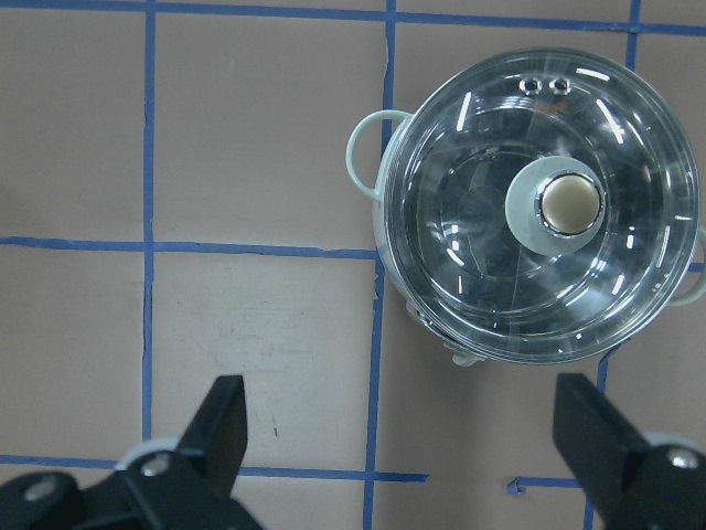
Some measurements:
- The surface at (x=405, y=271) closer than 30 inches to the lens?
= Yes.
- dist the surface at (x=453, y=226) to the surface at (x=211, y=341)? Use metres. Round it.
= 0.28
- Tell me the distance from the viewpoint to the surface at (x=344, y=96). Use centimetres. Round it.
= 52
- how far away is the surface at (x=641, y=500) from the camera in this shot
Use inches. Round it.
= 4
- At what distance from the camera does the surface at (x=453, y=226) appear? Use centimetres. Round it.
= 41
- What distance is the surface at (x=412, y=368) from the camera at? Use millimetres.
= 529
